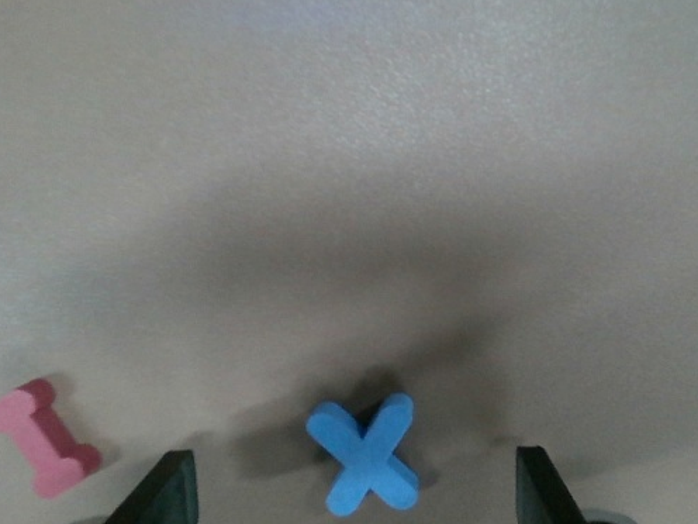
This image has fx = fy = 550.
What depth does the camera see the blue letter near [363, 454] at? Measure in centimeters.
14.9

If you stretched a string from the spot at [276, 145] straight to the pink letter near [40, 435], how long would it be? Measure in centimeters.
10.4

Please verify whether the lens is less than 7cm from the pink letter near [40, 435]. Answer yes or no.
no

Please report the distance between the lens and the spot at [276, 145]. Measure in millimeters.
143

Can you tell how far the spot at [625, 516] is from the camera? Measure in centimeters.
15.3

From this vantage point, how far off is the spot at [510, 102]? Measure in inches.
5.3

